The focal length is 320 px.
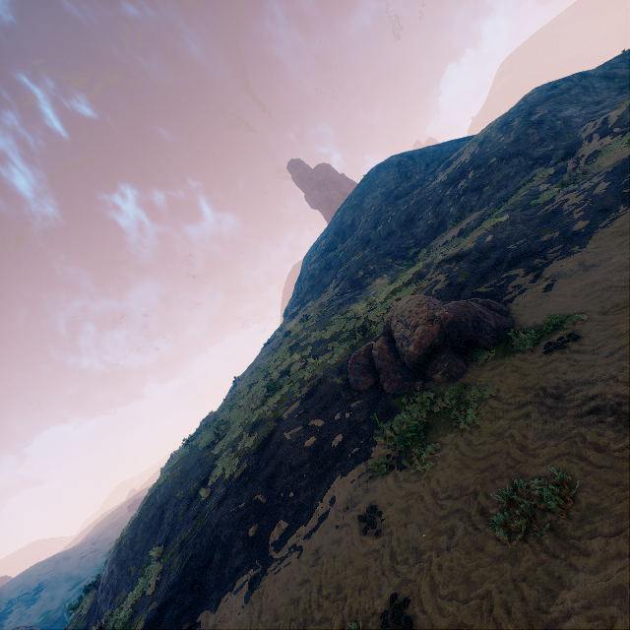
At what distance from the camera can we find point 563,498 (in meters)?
4.24

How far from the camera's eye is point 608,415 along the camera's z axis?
487 centimetres

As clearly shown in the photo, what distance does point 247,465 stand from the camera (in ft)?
39.7

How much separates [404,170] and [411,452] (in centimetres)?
4049

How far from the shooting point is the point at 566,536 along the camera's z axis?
3791 millimetres

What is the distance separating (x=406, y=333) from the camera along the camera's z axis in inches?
428

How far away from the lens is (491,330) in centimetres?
958

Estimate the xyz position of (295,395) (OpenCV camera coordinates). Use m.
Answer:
(-0.87, 3.62, 14.21)

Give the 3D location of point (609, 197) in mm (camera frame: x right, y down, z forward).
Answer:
(11743, -4685, 12547)

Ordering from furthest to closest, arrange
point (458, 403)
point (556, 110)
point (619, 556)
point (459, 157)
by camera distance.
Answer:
1. point (459, 157)
2. point (556, 110)
3. point (458, 403)
4. point (619, 556)

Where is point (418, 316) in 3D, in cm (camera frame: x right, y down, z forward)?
(354, 5, 1073)

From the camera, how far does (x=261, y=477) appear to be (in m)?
11.1

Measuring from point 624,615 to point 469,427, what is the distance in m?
4.76

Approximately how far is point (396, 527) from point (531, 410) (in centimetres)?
365

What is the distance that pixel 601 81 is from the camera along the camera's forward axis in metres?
25.8

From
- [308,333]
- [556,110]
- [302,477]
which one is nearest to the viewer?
[302,477]

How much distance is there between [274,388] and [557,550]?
1415 cm

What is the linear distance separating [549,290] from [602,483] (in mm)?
7706

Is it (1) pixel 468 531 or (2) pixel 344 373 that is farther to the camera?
(2) pixel 344 373

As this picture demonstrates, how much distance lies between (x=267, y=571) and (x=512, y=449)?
693cm

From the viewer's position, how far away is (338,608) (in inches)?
229

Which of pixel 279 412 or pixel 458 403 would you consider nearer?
pixel 458 403
